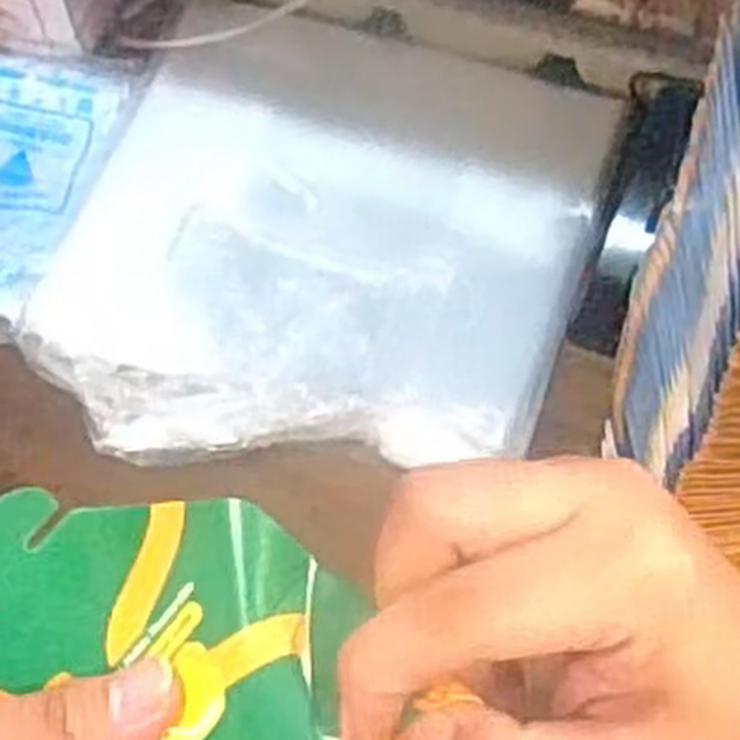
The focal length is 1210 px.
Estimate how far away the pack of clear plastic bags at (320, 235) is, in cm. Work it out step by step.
Opposite edges: (82, 204), (566, 336)
Real size ≈ 31.4 cm
Apparent size = √((566 − 82)² + (336 − 204)²) = 502 px
Depth = focal length × real size ÷ apparent size = 1210 × 31.4 ÷ 502 = 75.7 cm
